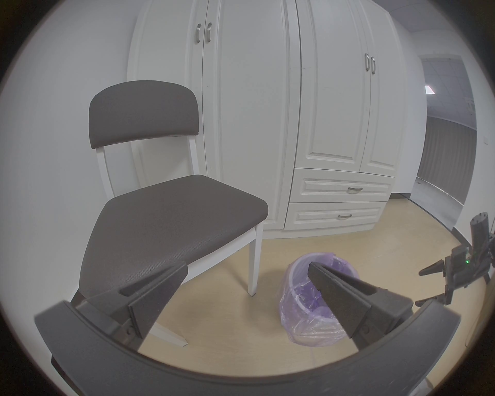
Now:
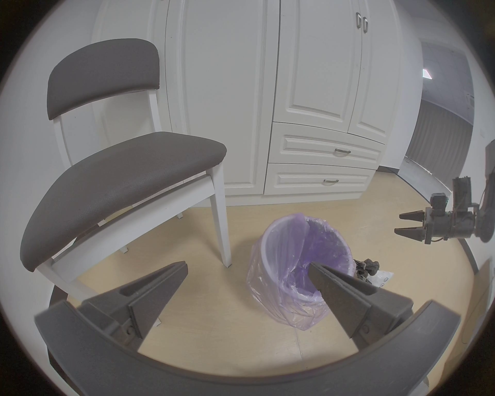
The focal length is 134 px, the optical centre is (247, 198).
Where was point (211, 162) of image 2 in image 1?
[258, 220]
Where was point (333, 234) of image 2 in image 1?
[347, 268]
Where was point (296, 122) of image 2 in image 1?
[314, 167]
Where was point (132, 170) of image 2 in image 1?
[205, 227]
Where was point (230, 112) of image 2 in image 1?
[258, 159]
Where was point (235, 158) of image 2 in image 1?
[261, 198]
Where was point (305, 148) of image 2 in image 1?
[322, 188]
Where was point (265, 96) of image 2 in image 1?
[289, 145]
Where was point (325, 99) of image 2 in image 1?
[339, 145]
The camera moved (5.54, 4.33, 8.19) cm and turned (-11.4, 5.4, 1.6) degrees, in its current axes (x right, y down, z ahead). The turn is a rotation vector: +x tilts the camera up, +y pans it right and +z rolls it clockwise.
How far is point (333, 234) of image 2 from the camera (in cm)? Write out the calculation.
Same point in image 1: (347, 268)
Lens distortion: too large to triangulate
Depth ≈ 32.0 cm
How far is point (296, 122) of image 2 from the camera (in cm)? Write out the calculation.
Same point in image 1: (314, 167)
Lens distortion: too large to triangulate
Depth ≈ 48.9 cm
